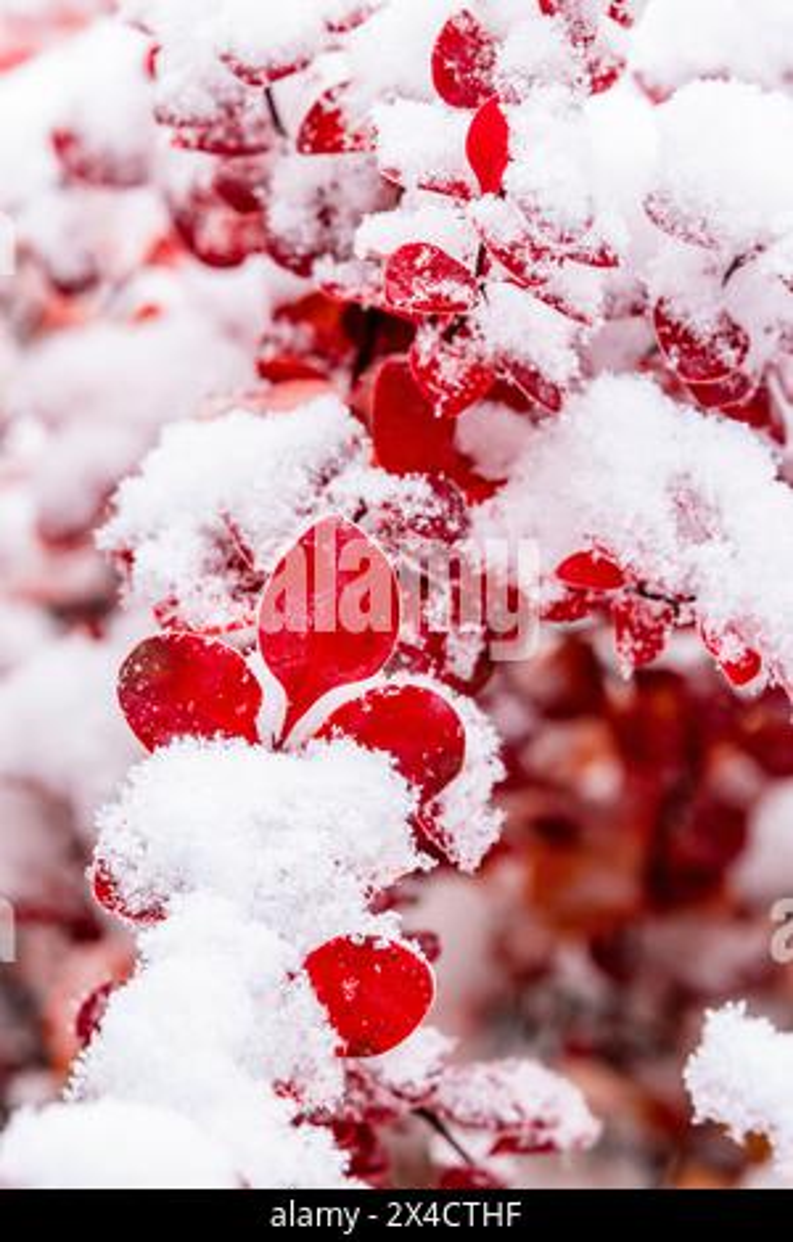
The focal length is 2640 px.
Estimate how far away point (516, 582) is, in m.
0.338
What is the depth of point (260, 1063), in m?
0.262
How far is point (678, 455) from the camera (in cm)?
33.1
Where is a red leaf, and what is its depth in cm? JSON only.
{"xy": [329, 614], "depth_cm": 29.2}
